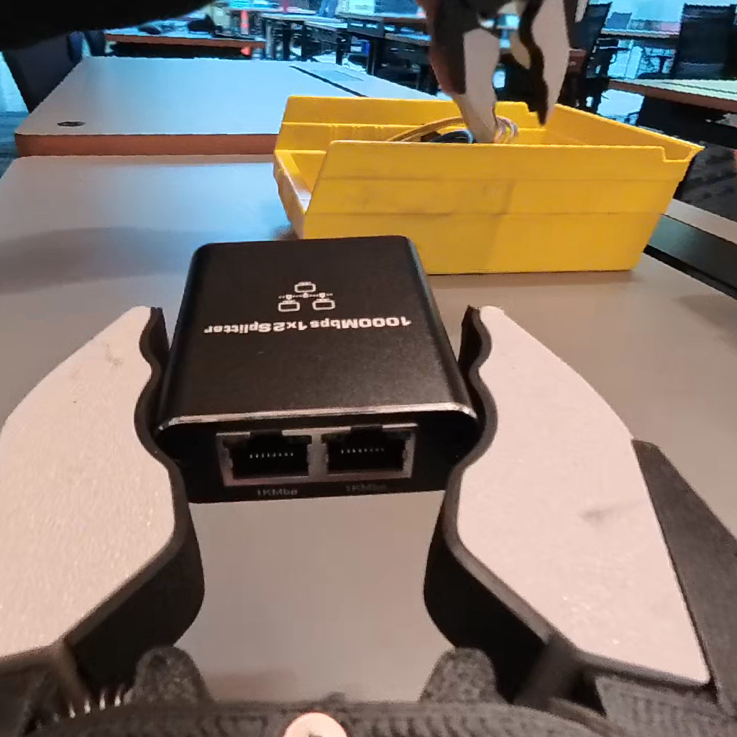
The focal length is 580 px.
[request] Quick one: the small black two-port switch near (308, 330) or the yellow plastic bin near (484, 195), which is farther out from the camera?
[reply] yellow plastic bin
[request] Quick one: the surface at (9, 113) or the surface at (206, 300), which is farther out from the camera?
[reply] surface at (9, 113)
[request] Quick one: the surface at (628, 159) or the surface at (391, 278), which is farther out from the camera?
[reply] surface at (628, 159)
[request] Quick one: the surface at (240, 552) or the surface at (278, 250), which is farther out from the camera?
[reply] surface at (240, 552)
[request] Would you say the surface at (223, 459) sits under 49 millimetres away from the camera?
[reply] No
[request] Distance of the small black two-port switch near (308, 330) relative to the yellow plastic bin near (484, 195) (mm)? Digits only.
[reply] 345
